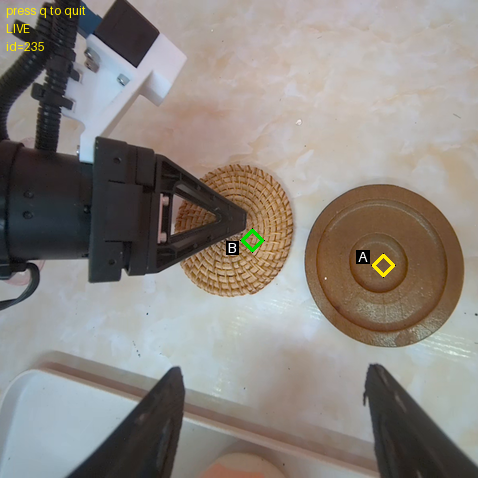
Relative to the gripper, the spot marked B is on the left.
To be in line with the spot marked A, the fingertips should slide eight centimetres to the right.
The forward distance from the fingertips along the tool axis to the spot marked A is ten centimetres.
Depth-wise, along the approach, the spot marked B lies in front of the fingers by thirteen centimetres.
